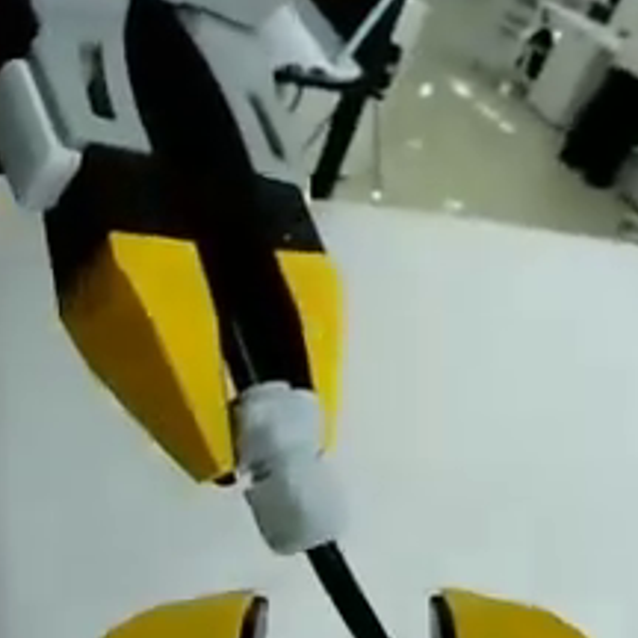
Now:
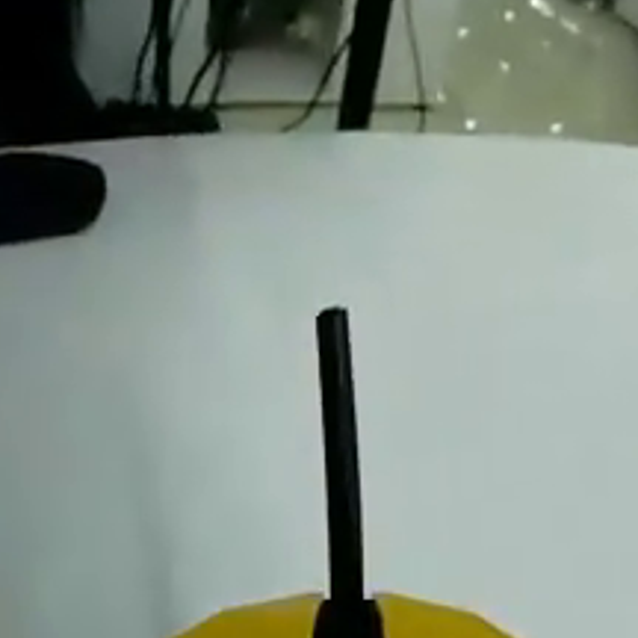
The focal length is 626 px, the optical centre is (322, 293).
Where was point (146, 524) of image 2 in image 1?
hidden
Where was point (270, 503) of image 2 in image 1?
hidden
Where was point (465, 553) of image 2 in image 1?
[421, 453]
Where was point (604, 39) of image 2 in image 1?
[515, 126]
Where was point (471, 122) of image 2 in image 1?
[377, 193]
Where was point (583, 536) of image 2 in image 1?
[488, 454]
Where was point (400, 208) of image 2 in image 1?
[369, 257]
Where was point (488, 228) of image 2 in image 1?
[425, 276]
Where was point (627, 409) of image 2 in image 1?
[513, 391]
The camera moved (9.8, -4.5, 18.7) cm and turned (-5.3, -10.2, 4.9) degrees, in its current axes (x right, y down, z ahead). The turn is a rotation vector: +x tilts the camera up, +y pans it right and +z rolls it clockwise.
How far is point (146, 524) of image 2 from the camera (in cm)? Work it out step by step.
Same point in image 1: hidden, so can't triangulate
Depth by eye ≈ 23.7 cm
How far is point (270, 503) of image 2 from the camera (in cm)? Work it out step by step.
Same point in image 1: hidden, so can't triangulate
Depth by eye ≈ 25.3 cm
